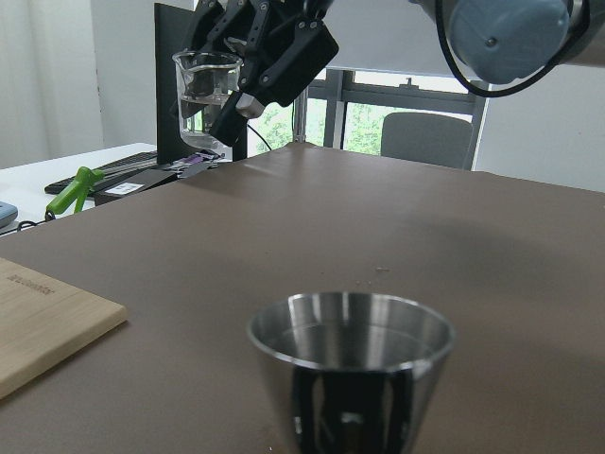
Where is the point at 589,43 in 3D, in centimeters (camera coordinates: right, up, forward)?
(24.2, 15.7, 37.0)

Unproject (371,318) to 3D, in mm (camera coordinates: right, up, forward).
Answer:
(32, -41, 205)

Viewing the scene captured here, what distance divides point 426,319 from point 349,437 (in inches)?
3.86

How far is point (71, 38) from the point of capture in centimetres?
212.6

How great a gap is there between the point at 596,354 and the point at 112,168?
3.666 feet

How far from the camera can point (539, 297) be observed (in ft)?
1.89

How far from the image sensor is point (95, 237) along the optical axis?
25.84 inches

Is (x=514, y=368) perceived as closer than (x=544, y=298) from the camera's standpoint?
Yes

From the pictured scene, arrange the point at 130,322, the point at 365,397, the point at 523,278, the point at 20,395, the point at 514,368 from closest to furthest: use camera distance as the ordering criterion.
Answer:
the point at 365,397, the point at 20,395, the point at 514,368, the point at 130,322, the point at 523,278

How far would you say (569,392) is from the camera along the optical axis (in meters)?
0.41

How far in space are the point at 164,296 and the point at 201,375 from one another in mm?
150

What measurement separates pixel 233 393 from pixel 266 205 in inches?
19.57

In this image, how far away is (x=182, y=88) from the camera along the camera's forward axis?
33.2cm

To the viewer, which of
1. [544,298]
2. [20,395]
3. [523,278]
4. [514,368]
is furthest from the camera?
[523,278]

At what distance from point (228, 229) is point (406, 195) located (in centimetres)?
43.4

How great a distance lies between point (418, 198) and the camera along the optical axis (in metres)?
0.95

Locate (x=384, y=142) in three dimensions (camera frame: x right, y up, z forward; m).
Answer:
(0.426, 0.457, 2.308)

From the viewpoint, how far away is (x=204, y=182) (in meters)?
0.96

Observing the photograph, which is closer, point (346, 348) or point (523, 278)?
point (346, 348)

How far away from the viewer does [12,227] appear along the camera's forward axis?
89.9 centimetres

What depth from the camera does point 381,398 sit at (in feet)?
0.46

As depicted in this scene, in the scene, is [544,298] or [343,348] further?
[544,298]

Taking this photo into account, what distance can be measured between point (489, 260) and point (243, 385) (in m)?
0.45
